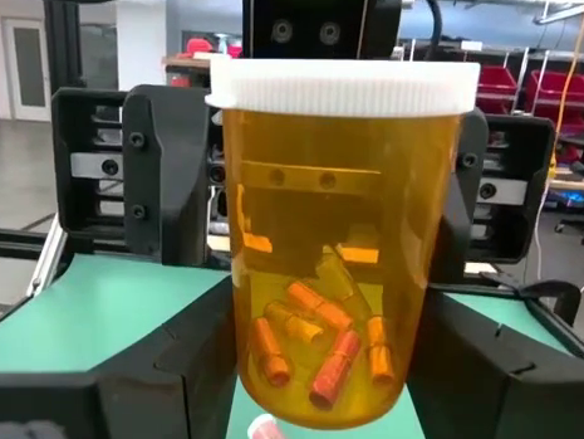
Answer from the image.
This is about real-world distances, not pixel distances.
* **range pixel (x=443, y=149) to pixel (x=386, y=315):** 3.2 cm
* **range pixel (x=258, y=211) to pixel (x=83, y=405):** 4.4 cm
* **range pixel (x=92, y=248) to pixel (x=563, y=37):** 557.9 cm
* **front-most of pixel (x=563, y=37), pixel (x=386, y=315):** Pixel (x=386, y=315)
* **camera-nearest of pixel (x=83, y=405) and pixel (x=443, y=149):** Pixel (x=83, y=405)
